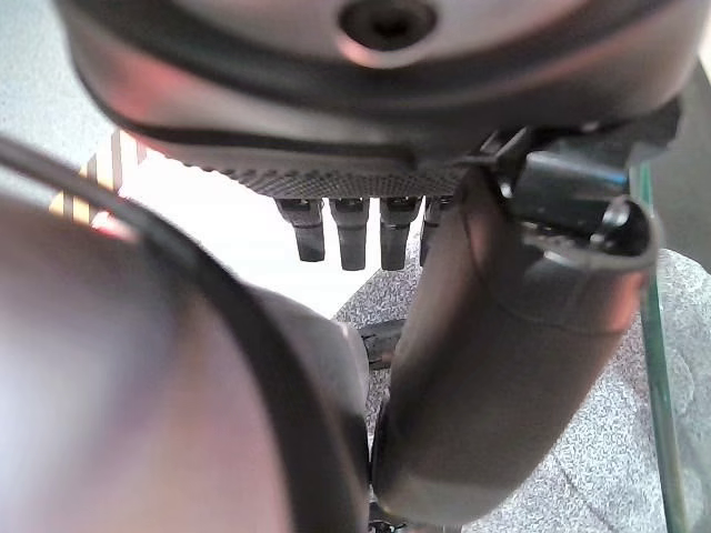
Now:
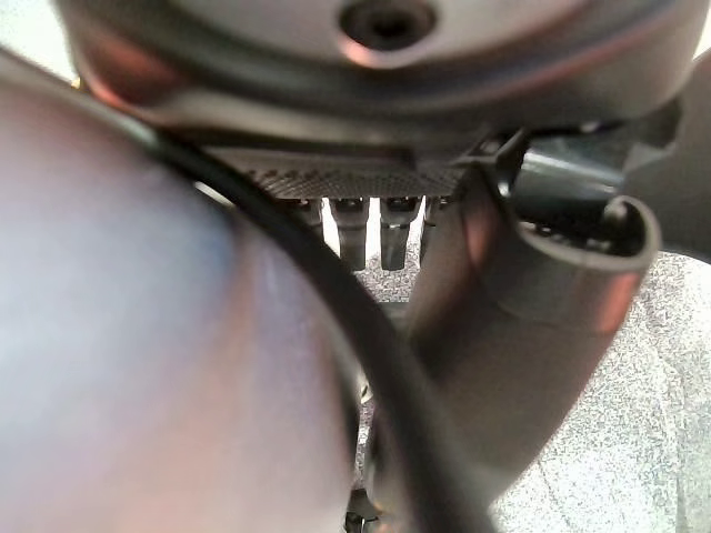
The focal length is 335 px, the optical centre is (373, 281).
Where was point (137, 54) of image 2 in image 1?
on the gripper
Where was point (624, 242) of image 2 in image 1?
on the gripper
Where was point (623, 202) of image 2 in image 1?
on the gripper
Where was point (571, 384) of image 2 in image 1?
on the gripper
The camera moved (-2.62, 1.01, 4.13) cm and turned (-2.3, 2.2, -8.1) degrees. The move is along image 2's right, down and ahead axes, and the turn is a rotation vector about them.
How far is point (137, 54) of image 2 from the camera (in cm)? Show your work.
Same point in image 1: it moves with the camera, so can't triangulate
Estimated depth ≈ 4.1 cm
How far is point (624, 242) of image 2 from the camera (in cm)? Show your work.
Same point in image 1: it moves with the camera, so can't triangulate
Estimated depth ≈ 5.8 cm
